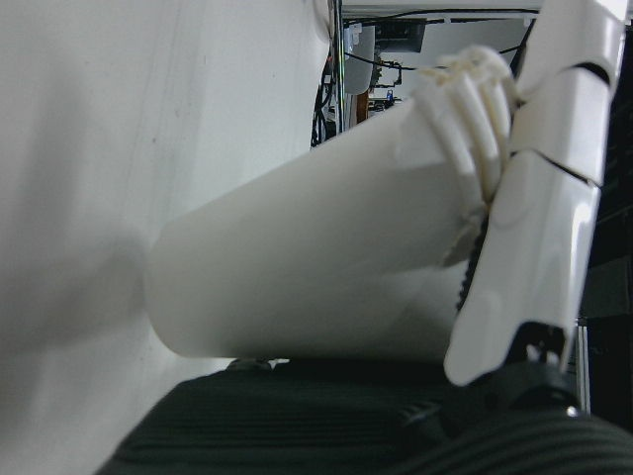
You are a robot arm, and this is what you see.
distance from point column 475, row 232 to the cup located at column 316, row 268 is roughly 0.035 meters
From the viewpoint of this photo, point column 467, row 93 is 0.089 meters away.
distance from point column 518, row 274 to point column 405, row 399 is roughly 0.032 meters
